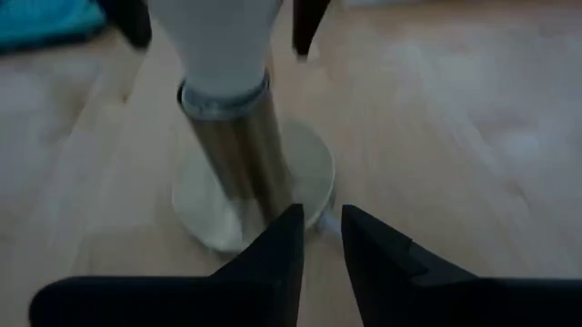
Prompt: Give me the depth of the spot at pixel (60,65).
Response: 30.9 cm

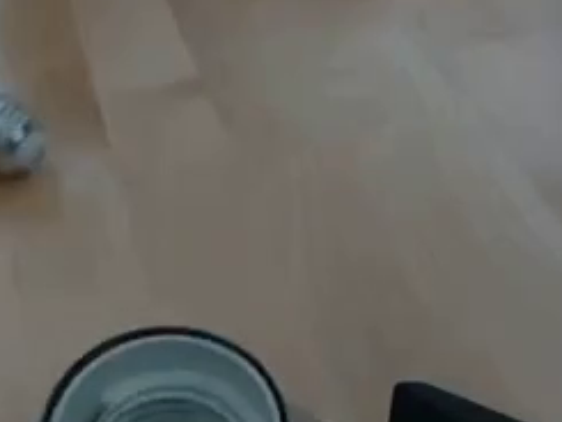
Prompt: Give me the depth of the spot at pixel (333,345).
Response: 22.5 cm

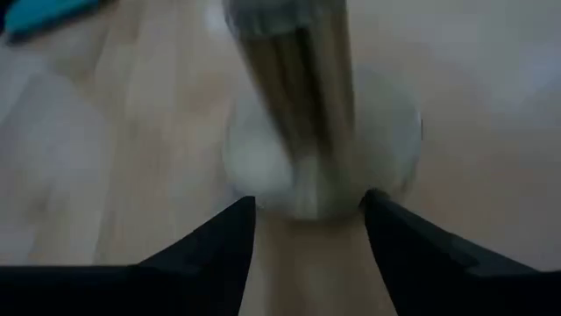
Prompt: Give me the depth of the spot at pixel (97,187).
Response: 18.0 cm

